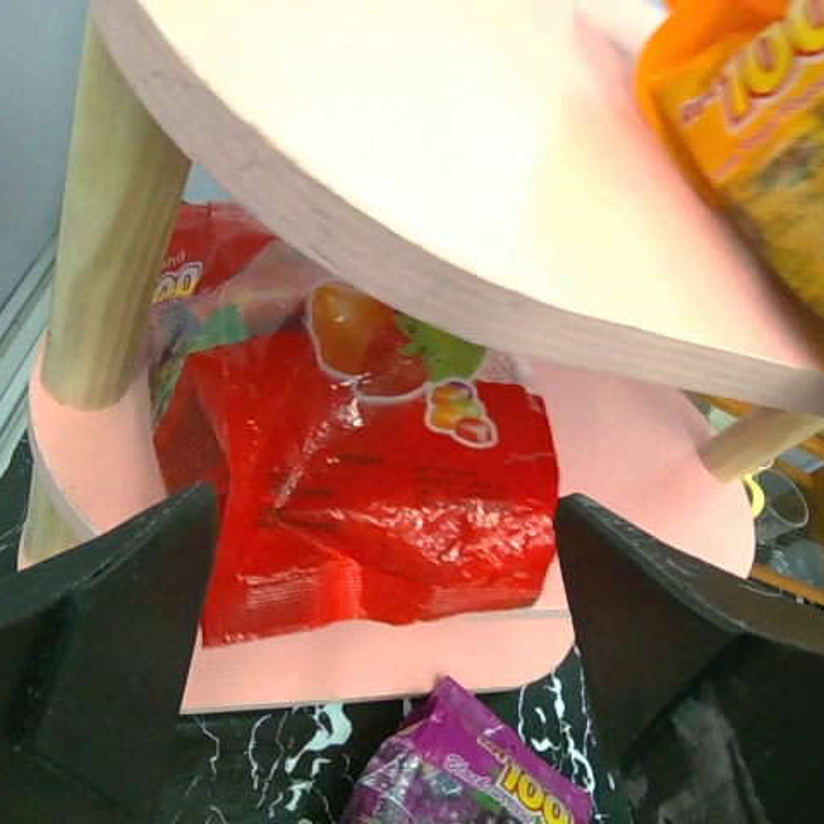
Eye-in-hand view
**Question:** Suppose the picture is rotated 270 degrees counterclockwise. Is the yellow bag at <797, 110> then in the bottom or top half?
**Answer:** bottom

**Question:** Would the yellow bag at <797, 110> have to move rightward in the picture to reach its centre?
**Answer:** no

